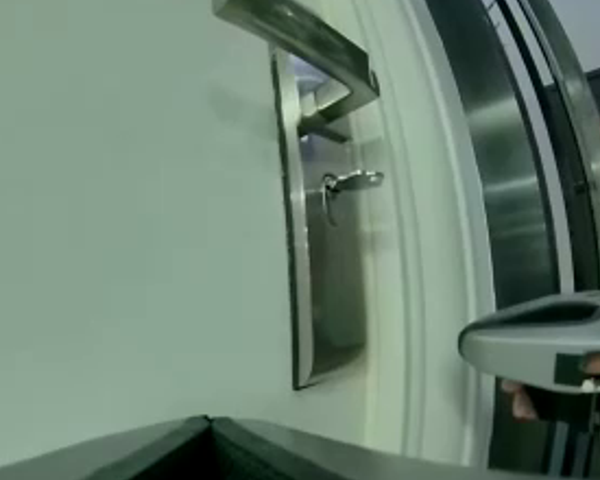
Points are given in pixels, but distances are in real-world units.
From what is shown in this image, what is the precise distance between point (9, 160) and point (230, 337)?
149 millimetres

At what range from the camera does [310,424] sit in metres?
0.22

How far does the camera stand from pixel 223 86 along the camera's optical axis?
20.7 cm

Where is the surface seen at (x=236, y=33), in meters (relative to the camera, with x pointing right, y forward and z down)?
(-0.041, 0.226, -0.158)

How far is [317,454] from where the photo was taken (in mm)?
79

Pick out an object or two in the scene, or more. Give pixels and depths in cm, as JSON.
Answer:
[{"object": "small key", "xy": [350, 184], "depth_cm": 24.0}]

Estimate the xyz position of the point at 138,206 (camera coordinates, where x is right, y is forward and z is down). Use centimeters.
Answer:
(-8.1, 15.3, -1.8)

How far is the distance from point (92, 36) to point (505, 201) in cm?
54.9

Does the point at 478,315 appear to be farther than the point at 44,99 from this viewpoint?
Yes

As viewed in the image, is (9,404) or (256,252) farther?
(256,252)

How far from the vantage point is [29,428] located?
98 millimetres

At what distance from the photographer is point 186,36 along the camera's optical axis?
193 mm

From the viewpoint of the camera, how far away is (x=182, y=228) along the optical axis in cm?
17.0

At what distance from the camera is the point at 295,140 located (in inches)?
9.23

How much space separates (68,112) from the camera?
0.434ft

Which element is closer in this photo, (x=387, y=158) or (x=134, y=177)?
(x=134, y=177)

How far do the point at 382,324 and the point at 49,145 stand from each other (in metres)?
0.26

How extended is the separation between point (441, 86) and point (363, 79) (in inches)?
7.89
